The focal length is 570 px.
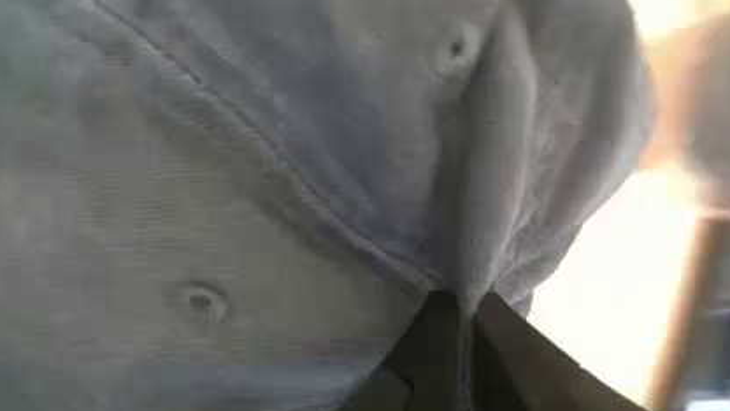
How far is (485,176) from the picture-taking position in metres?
0.107

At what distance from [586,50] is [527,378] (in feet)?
0.256

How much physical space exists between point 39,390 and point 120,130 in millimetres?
55

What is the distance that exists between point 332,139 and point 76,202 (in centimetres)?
5.2

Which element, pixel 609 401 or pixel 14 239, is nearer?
pixel 609 401

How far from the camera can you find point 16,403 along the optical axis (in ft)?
0.386

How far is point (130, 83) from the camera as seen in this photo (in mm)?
113

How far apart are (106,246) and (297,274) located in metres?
0.038

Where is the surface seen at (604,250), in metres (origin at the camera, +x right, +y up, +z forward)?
(0.151, -0.028, 0.345)

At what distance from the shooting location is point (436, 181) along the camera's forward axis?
0.368ft

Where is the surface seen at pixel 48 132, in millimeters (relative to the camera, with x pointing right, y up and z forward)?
(-60, 14, 114)

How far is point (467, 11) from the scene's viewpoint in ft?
0.358

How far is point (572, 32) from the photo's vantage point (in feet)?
0.382

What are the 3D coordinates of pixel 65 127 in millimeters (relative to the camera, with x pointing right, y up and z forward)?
(-57, 15, 114)

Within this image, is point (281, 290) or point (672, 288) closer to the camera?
point (281, 290)

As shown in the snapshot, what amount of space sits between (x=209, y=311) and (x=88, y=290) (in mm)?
24

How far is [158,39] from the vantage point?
110mm

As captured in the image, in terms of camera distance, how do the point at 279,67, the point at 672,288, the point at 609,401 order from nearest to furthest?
the point at 609,401, the point at 279,67, the point at 672,288

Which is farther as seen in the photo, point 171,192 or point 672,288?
point 672,288

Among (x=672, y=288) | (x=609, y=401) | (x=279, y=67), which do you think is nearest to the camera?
(x=609, y=401)

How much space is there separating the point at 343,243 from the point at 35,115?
0.207 ft

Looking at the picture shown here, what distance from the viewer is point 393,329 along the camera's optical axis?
0.385 ft

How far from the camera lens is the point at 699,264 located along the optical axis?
1.464 feet
